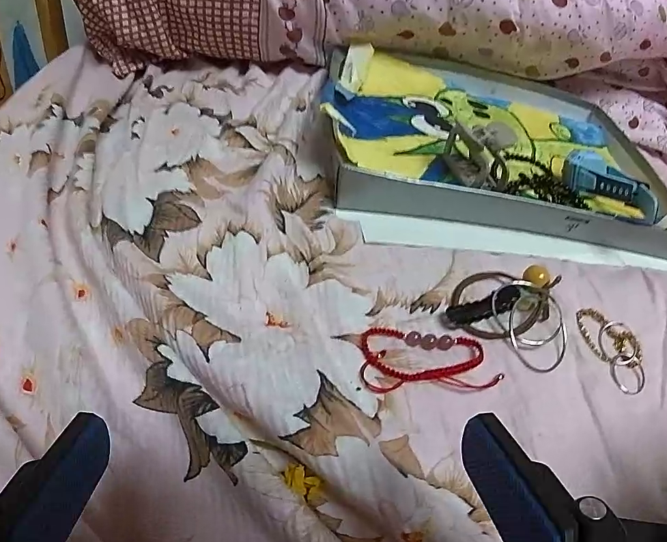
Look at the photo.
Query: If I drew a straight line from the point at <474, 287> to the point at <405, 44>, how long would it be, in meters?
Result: Going straight from the point at <474, 287> to the point at <405, 44> covers 0.30 m.
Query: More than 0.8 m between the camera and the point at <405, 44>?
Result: No.
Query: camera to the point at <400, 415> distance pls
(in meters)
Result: Measured from the camera, the point at <400, 415> is 0.18 m away.
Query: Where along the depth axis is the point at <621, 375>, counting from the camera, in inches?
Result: The camera is separated from the point at <621, 375> by 9 in.
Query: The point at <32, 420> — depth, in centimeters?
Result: The point at <32, 420> has a depth from the camera of 15 cm.
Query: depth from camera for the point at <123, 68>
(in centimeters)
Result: The estimated depth of the point at <123, 68> from the camera is 40 cm.
